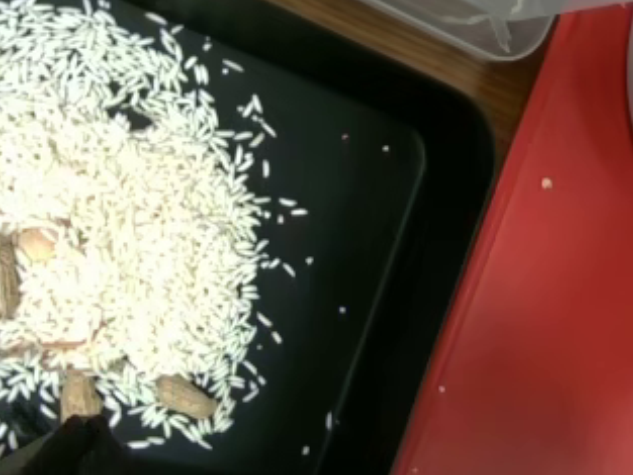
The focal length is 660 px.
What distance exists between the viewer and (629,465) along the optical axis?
0.302 metres

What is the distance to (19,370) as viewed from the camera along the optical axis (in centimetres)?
23.1

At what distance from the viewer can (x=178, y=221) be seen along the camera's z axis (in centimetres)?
23.7

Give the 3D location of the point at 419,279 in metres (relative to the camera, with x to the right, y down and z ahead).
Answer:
(0.039, 0.016, 0.243)

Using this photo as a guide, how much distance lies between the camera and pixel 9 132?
0.221 m

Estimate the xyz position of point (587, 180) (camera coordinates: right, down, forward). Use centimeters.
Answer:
(12.0, -2.5, 27.7)

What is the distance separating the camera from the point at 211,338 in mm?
245

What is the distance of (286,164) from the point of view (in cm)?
24.4

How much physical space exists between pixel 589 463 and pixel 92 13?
0.913ft

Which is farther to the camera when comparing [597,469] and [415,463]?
[597,469]

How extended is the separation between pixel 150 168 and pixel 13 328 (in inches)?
2.58

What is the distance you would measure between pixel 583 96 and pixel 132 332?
0.668 ft

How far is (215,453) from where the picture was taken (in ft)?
0.826

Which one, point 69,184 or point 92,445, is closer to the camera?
point 92,445

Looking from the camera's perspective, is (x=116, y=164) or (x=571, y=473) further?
(x=571, y=473)

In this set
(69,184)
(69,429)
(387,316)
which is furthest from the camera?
(387,316)

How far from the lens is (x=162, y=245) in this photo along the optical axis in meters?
0.236

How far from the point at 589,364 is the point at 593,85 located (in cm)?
12.8

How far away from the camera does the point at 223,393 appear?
24.9 centimetres

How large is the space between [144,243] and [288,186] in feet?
0.172

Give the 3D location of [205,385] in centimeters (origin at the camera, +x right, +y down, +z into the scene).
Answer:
(-3.8, 5.3, 24.7)

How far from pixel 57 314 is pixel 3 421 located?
3.9cm

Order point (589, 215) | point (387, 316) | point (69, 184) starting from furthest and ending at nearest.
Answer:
point (589, 215) > point (387, 316) > point (69, 184)
